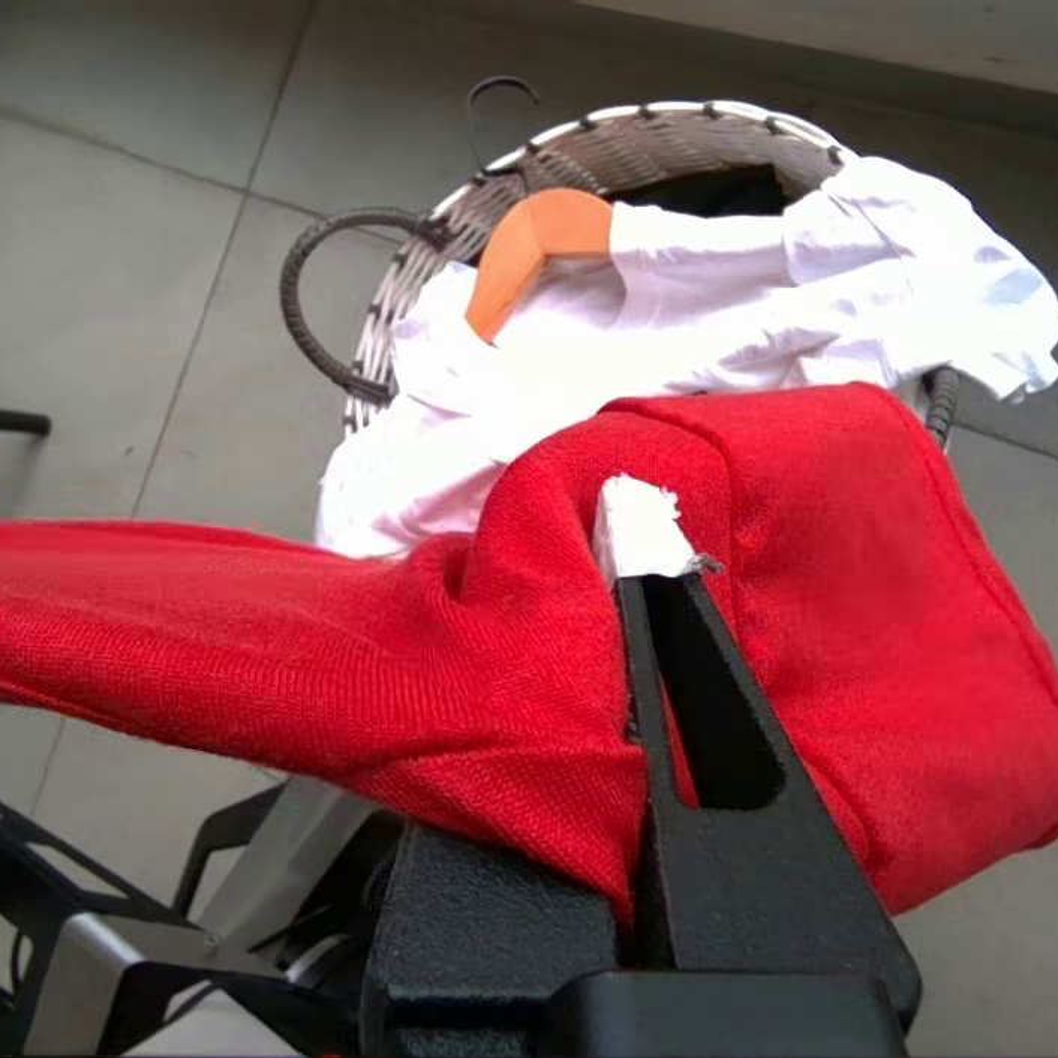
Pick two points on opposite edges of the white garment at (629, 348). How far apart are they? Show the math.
Physical size: about 39.6 cm
Edges: (381, 411), (1016, 251)
Size in pixels = sqrt((1016 - 381)^2 + (411 - 251)^2) = 655 px
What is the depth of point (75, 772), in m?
1.27
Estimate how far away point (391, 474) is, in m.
0.66
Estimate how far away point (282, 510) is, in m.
1.14
